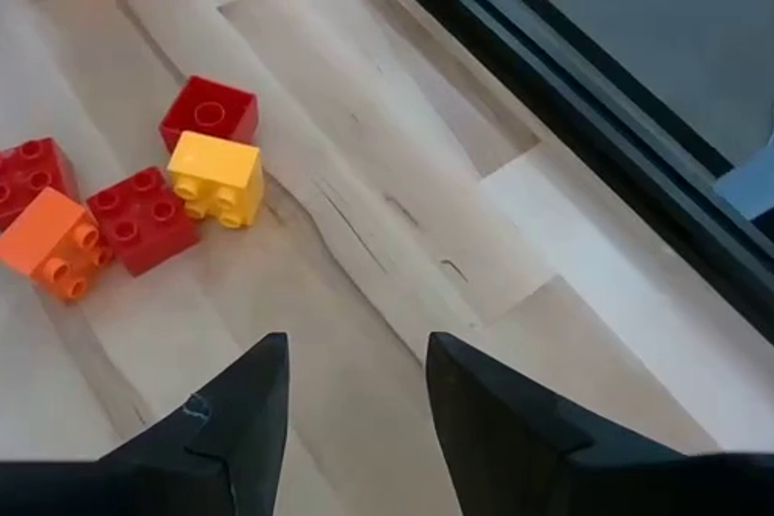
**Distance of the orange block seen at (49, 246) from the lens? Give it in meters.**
Approx. 0.177 m.

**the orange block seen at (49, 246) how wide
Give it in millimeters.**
Approx. 35 mm.

